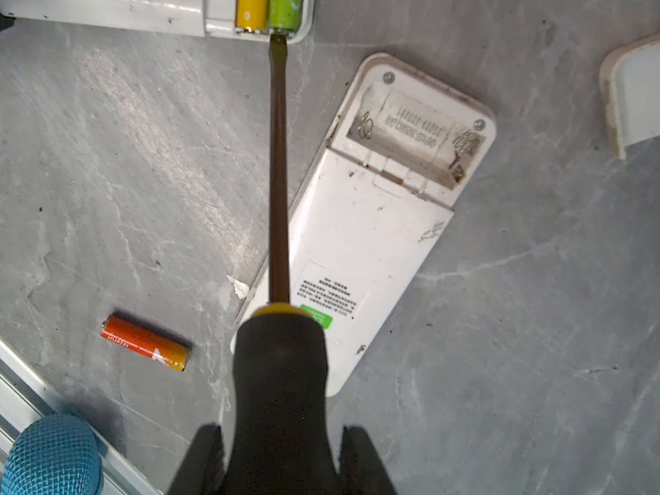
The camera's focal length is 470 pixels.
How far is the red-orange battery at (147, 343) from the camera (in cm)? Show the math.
Physical size ≈ 4.2 cm
Opposite edges: (103, 324), (186, 360)
Size in pixels = √((186 - 103)² + (360 - 324)²) = 90 px
Distance from the camera = focal length · physical size / size in pixels = 470 · 4.2 / 90 = 21.9 cm
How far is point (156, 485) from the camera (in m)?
0.272
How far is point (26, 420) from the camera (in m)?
0.263
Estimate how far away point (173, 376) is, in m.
0.240
